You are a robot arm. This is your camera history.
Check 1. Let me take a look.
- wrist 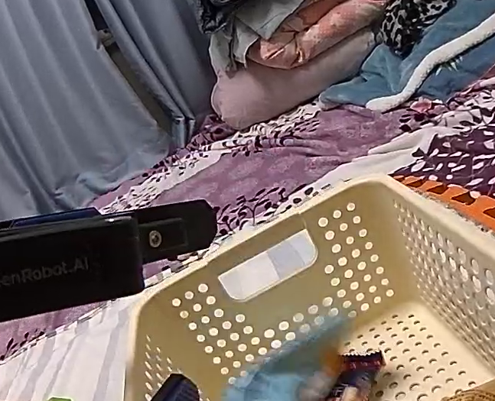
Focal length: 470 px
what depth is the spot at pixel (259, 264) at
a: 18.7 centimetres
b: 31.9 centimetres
b
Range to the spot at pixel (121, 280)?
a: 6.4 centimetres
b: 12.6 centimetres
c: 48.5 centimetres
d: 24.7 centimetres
b
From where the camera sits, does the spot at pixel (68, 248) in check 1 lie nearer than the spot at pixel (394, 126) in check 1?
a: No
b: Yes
b
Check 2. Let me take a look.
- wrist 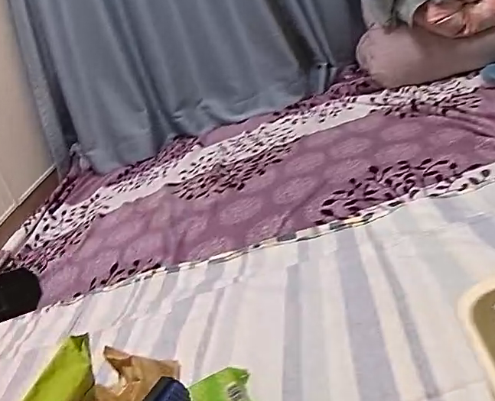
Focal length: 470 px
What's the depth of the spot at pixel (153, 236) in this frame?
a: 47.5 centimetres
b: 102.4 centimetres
b
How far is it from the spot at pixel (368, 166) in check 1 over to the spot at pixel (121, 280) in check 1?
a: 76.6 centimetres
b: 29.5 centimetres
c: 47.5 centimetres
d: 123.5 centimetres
a
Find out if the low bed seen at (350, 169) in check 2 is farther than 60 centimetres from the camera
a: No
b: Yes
b
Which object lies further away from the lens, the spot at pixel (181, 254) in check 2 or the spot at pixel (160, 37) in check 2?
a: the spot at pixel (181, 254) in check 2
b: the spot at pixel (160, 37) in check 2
b
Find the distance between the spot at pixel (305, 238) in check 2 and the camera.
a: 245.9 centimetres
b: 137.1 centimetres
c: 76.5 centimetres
c
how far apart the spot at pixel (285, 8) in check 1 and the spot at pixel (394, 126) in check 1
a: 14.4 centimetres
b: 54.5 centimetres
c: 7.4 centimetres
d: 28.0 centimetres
b
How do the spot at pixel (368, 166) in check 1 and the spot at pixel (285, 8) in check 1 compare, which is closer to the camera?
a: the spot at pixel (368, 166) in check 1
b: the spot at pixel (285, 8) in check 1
a
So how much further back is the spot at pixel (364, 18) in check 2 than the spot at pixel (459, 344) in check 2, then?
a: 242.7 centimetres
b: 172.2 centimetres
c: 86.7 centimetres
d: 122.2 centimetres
d
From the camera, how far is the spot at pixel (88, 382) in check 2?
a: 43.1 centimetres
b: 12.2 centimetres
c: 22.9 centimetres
a
